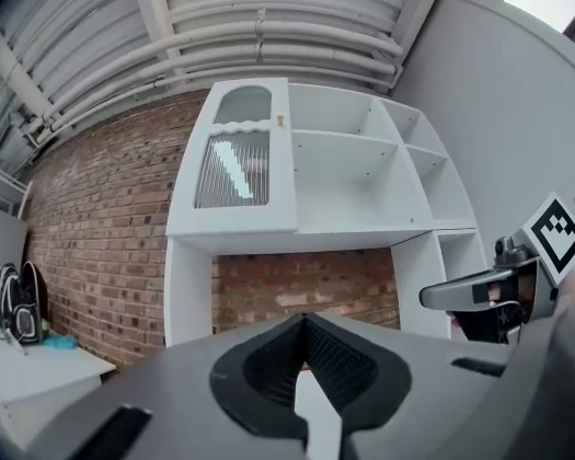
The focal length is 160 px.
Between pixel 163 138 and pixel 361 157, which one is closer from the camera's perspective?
pixel 361 157

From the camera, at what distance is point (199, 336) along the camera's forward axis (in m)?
0.402

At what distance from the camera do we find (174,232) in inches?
13.23

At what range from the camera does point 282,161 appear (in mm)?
394

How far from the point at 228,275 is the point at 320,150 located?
573mm

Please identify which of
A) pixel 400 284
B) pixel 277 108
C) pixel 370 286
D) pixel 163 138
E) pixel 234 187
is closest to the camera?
pixel 234 187

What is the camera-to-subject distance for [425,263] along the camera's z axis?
41.3 centimetres

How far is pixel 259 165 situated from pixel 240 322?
0.546 metres

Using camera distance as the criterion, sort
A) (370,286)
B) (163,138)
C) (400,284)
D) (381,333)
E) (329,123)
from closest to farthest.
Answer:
1. (381,333)
2. (400,284)
3. (370,286)
4. (329,123)
5. (163,138)

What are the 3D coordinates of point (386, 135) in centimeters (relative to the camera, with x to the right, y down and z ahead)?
(38.6, -38.2, 54.3)

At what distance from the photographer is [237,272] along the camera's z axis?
24.58 inches

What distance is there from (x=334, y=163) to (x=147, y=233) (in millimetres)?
880

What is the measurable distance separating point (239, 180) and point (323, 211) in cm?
37.1

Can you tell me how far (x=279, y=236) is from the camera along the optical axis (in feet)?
1.233

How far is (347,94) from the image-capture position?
58.4 cm

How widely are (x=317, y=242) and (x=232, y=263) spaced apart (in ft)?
1.178

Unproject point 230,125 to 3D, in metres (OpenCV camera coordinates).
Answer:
(-0.171, -0.308, 0.435)

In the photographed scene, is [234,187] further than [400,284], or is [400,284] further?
[400,284]

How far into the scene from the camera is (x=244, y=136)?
0.434m

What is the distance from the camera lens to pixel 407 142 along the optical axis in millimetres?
715

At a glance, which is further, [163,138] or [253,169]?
[163,138]

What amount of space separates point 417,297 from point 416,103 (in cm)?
136.8

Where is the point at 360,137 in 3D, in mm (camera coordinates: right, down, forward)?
(237, -307, 473)
